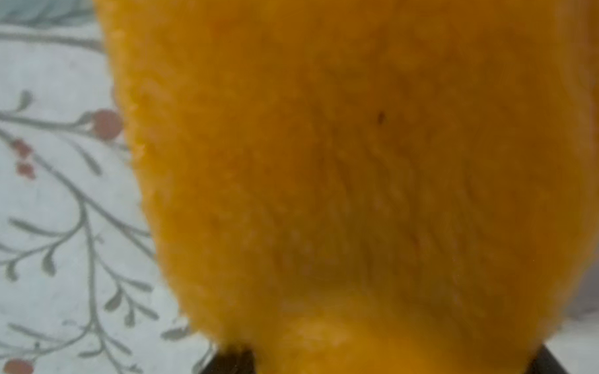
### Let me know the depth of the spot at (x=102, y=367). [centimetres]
~13.8 cm

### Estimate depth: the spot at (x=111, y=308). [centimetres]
~12.1 cm

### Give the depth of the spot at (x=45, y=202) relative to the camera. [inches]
~4.0 in

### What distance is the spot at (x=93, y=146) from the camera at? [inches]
~3.6 in

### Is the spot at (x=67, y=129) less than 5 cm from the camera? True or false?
False

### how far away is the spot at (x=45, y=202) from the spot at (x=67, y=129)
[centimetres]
~2.0 cm

